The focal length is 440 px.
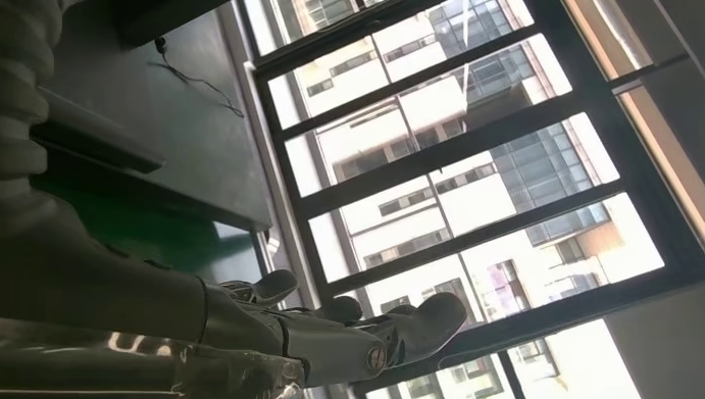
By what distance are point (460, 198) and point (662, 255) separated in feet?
4.420

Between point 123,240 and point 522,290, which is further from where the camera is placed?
point 522,290

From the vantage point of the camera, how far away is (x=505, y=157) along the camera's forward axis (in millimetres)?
3293

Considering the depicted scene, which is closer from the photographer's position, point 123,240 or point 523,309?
point 123,240

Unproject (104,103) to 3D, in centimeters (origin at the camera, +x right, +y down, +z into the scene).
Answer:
(-24.0, -9.3, 41.9)

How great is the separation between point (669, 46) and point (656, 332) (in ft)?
6.393

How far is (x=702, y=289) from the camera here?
281.6 centimetres

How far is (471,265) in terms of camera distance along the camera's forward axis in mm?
3228

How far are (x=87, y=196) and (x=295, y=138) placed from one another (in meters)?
3.337

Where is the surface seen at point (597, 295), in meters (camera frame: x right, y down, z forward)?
(1.619, 0.634, 2.914)

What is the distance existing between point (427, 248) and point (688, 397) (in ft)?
6.075

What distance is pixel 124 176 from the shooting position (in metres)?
0.484

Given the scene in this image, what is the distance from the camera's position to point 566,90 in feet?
10.639

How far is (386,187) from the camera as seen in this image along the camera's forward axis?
3.514m

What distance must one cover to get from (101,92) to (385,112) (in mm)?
3313

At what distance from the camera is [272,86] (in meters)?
3.964

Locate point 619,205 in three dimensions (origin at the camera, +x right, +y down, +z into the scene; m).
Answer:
(1.823, 0.042, 3.000)

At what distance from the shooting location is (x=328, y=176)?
3675 millimetres

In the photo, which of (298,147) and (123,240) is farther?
(298,147)

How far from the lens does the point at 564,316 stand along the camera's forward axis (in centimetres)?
295.1

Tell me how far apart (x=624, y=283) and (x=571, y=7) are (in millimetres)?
2102
